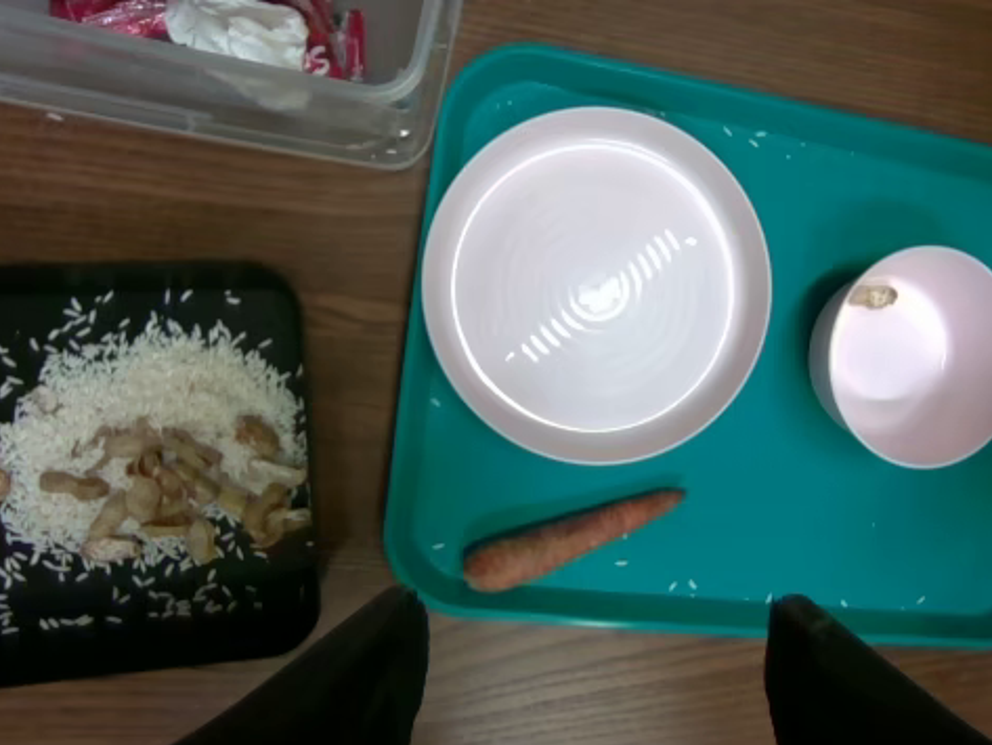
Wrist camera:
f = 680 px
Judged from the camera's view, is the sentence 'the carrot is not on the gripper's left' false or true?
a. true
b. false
b
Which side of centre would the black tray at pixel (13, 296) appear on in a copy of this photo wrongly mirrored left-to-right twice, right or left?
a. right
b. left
b
